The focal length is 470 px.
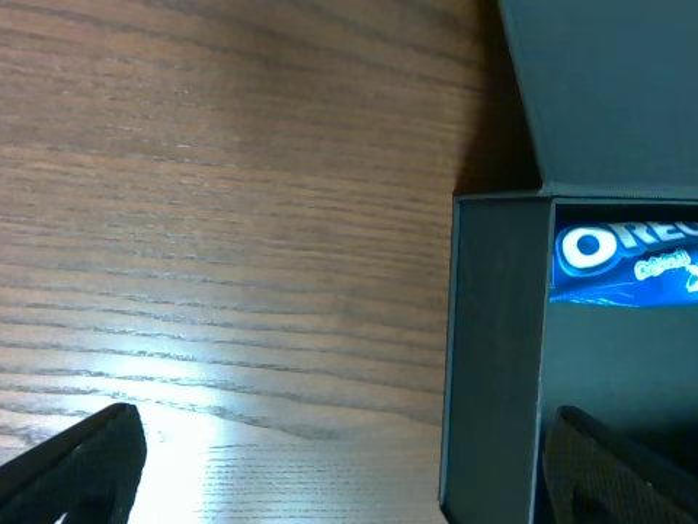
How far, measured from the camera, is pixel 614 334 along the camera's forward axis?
285 millimetres

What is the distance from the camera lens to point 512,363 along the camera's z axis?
0.20 meters

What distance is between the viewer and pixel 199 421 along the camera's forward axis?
0.795 feet

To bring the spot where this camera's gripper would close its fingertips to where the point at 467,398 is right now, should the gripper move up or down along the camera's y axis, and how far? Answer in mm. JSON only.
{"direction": "down", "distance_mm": 37}

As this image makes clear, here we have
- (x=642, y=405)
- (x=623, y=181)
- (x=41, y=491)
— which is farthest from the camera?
(x=642, y=405)

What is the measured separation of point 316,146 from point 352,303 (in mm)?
83

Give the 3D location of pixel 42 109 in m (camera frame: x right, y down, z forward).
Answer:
(-0.139, -0.069, 0.210)

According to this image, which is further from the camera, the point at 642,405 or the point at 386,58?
the point at 642,405

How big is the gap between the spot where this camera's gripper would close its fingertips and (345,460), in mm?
183

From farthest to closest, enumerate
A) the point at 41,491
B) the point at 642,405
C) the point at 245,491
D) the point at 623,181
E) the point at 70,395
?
1. the point at 642,405
2. the point at 245,491
3. the point at 70,395
4. the point at 623,181
5. the point at 41,491

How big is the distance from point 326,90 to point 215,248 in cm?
9.5

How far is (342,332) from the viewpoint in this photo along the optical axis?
25.2 cm

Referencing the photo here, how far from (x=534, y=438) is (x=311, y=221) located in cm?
14.0

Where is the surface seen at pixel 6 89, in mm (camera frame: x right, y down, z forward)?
(-153, -77, 206)

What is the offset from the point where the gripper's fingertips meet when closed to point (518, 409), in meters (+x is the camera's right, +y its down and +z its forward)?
(0.074, 0.028, 0.104)

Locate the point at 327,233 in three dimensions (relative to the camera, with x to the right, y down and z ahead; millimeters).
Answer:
(-11, -15, 244)

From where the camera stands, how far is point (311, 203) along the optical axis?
0.24 meters

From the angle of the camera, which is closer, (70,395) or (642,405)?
(70,395)

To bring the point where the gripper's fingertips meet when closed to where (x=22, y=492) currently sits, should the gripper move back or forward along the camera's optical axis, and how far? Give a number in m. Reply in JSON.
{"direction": "back", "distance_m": 0.034}

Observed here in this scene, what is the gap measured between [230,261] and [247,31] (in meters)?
0.11

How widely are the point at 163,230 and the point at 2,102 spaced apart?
0.09 m

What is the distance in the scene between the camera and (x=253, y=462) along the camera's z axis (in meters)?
0.25

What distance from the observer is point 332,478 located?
26.1 centimetres

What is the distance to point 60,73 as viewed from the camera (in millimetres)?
209

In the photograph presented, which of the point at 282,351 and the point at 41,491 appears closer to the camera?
the point at 41,491

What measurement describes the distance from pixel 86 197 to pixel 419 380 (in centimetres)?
19.4

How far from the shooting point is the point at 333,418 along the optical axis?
257 mm
